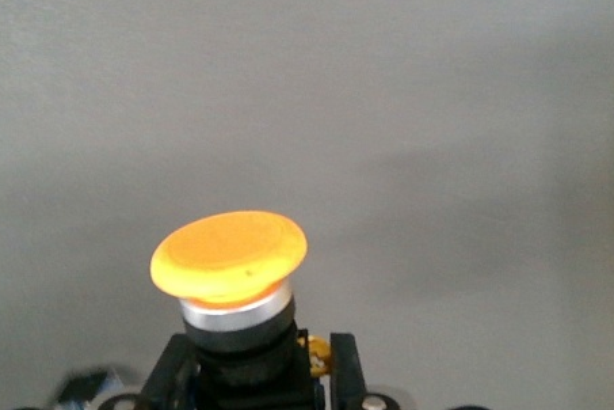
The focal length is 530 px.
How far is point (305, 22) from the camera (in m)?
0.257
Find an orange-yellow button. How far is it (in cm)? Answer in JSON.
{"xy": [222, 258], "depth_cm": 13.0}
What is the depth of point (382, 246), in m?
0.292
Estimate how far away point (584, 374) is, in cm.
31.7
